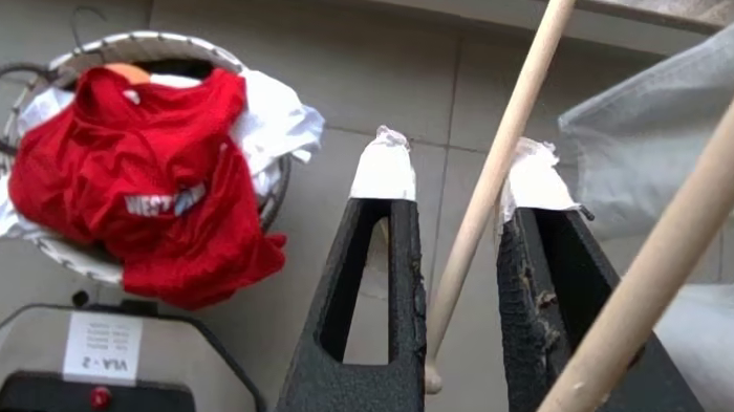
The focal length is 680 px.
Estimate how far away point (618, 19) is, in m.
1.142
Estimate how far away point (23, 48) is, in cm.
120.6
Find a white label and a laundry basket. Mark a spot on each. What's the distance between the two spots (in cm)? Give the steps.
White label: pixel (102, 335), depth ≈ 96.5 cm
Laundry basket: pixel (163, 52), depth ≈ 93.9 cm
Difference across the image ≈ 40.8 cm
Depth difference = 96.5 - 93.9 = 2.6 cm
Straight-line distance = √(difference across the image² + depth difference²) = √(40.8² + 2.6²) = 40.9 cm
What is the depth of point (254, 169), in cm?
88.6
